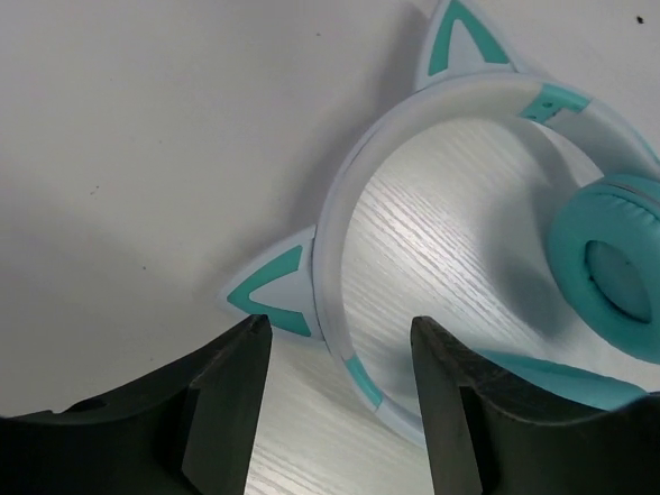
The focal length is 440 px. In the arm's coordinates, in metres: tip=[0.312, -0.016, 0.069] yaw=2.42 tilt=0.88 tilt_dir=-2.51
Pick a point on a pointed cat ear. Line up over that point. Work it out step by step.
Pointed cat ear: at (463, 44)
Going straight down, the gripper lands at: (322, 313)
Error right in the image ≈ 0.063 m
Error up in the image ≈ 0.116 m
Image right, in the arm's axes = (cos(yaw), sin(yaw)) = (cos(2.42), sin(2.42)) = (-0.751, 0.661)
Image up, in the arm's axes = (-sin(yaw), cos(yaw)) = (-0.661, -0.751)
Move = error right × image right + error up × image up = 0.063 × (-0.751, 0.661) + 0.116 × (-0.661, -0.751) = (-0.124, -0.045) m
Target = tip + move = (0.312, -0.016) + (-0.124, -0.045) = (0.188, -0.061) m
Length of the move = √((-0.124)² + (-0.045)²) = 0.132 m
Lined up before moving (within 0.02 m)? 0.132 ≥ 0.02, so no
